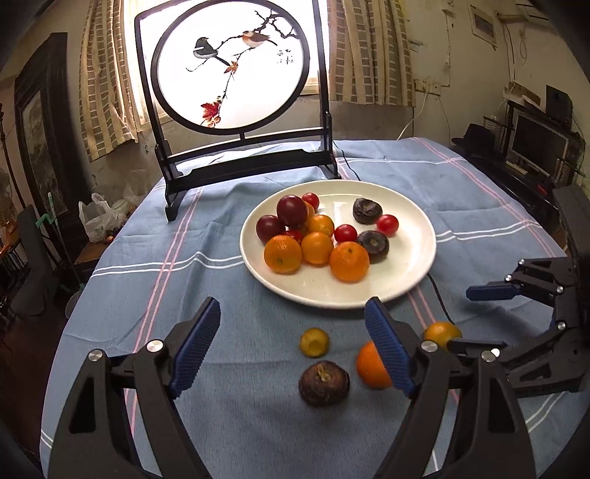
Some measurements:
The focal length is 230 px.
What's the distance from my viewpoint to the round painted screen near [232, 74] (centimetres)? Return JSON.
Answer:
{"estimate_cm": 32.3}
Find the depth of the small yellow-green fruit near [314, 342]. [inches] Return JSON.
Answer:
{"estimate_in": 7.2}
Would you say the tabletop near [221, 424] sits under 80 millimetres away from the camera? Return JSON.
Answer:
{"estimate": false}
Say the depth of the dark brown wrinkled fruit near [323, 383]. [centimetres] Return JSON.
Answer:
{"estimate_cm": 15.2}
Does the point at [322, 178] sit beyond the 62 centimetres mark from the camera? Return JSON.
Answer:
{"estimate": false}
